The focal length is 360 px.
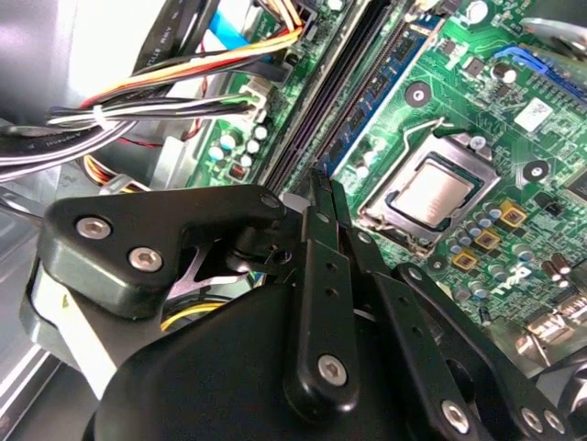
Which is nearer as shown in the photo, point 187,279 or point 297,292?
point 297,292

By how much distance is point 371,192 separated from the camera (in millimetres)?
201

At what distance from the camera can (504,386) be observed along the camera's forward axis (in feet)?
0.286

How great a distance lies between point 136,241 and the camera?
7.9cm

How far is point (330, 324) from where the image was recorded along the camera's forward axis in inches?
3.01

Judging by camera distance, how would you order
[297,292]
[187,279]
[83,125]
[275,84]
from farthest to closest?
[275,84] → [83,125] → [187,279] → [297,292]

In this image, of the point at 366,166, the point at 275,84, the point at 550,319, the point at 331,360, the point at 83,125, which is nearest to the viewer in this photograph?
the point at 331,360

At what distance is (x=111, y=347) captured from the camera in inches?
2.65

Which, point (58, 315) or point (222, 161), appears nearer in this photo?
point (58, 315)

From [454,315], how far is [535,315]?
0.174 meters

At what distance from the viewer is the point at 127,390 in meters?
0.055

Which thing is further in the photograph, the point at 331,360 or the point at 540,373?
the point at 540,373

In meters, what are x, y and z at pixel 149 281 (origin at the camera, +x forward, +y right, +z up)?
(0.072, -0.028, -0.013)

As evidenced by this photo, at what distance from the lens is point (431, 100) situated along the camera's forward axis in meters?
0.171

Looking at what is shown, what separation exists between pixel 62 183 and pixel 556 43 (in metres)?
0.213

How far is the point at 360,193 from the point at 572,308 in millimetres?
156

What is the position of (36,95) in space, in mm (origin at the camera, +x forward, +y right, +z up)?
(210, -150, 72)

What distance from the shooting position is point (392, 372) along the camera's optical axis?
0.261 ft

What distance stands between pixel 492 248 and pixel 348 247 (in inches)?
5.26

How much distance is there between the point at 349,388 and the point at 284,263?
55 mm

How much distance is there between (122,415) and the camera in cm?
5.2

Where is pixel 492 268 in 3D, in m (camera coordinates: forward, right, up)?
(0.220, 0.122, -0.031)

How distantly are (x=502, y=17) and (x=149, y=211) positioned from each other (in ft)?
0.523
